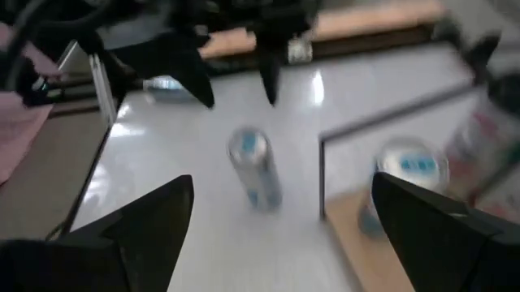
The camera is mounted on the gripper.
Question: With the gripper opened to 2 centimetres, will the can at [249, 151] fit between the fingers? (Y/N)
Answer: N

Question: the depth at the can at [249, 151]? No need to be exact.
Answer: ~0.30 metres

